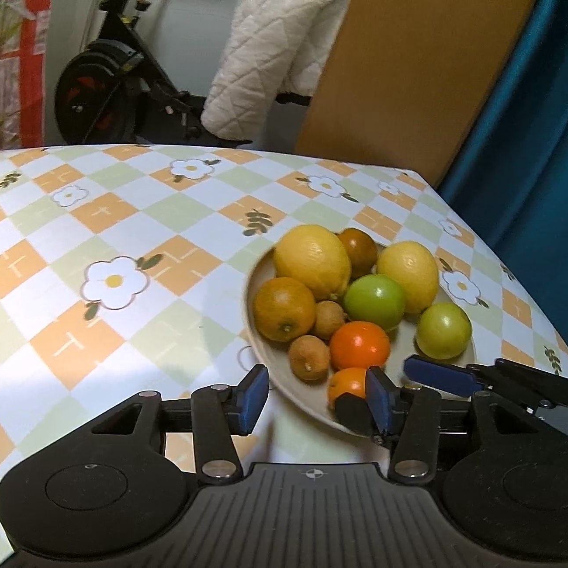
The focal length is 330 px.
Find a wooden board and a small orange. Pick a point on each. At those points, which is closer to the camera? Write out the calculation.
Wooden board: pixel (409, 77), depth ≈ 49.3 cm
Small orange: pixel (360, 344), depth ≈ 20.9 cm
Comparison: 20.9 < 49.3
Closer: small orange
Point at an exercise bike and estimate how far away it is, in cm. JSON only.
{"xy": [115, 95], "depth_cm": 80.8}
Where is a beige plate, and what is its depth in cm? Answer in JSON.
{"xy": [263, 269], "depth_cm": 24.7}
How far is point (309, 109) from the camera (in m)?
0.575
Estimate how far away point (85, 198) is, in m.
0.268
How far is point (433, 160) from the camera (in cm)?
60.4
